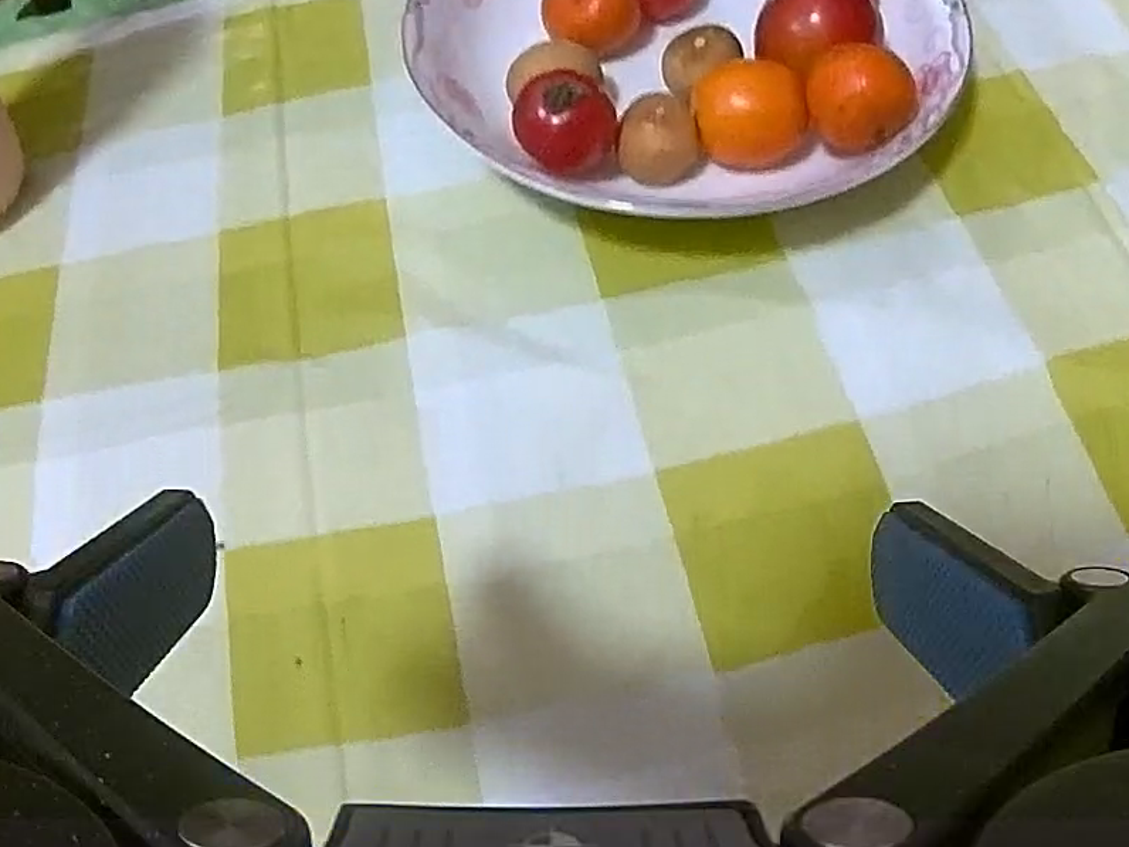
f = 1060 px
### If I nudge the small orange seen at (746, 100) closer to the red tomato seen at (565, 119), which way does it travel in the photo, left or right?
left

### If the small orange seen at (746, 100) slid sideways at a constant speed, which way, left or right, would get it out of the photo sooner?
right

